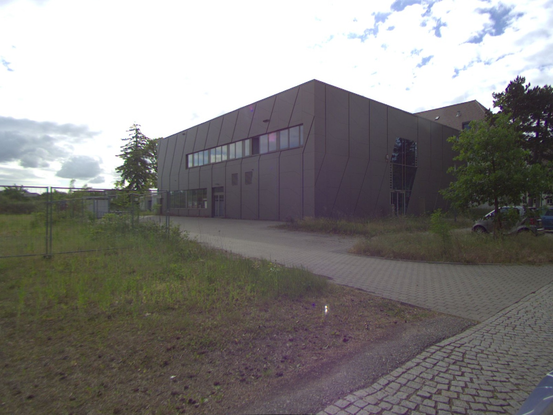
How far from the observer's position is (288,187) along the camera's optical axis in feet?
86.6

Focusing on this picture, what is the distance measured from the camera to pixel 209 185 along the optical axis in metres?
35.7

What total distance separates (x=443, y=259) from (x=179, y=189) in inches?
1453

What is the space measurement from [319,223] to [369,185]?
1132 cm

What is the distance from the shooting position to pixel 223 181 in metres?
33.6

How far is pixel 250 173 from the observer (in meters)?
30.4

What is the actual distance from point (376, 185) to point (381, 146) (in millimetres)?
3464

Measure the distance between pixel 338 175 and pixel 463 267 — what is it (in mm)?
18111

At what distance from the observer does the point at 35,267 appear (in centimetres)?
797

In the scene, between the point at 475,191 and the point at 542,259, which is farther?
the point at 475,191

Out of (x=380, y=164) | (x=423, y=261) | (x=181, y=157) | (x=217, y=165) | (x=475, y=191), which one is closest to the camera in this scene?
(x=423, y=261)

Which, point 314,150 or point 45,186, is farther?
point 314,150

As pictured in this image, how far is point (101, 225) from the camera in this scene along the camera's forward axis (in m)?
15.7

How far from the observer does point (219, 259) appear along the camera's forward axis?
8.37m

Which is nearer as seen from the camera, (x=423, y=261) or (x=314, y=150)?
(x=423, y=261)

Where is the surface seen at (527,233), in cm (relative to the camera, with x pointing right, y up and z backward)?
(969, -97, -1313)

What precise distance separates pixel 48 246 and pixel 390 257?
1096 centimetres

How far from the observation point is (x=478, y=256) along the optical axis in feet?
30.2

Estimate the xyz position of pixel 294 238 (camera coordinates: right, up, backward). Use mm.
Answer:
(782, -1244, -14594)

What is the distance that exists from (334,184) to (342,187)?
0.98 m

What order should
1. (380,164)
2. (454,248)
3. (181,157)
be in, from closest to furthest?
1. (454,248)
2. (380,164)
3. (181,157)

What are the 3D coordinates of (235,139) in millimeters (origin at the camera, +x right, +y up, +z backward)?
(-3915, 6148, -32449)

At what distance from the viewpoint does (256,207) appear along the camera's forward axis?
2955 cm
